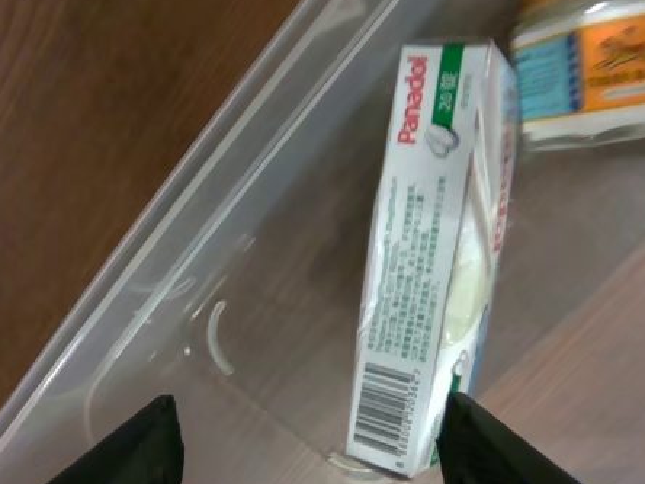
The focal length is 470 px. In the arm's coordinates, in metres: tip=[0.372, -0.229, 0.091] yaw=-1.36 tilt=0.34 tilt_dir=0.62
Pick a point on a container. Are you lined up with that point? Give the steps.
Container: at (212, 319)
Spot straight below the gripper: (346, 301)
Error right in the picture ≈ -0.056 m
Error up in the picture ≈ -0.009 m
Picture right, in the arm's axes = (cos(yaw), sin(yaw)) = (cos(-1.36), sin(-1.36)) = (0.209, -0.978)
Picture up, in the arm's axes = (-sin(yaw), cos(yaw)) = (0.978, 0.209)
Move = error right × picture right + error up × picture up = -0.056 × (0.209, -0.978) + (-0.009) × (0.978, 0.209) = (-0.021, 0.053) m
Goal = tip + move = (0.372, -0.229) + (-0.021, 0.053) = (0.351, -0.176) m
Distance to move = √((-0.021)² + 0.053²) = 0.057 m
Lined up (within 0.02 m)? 0.057 ≥ 0.02, so no
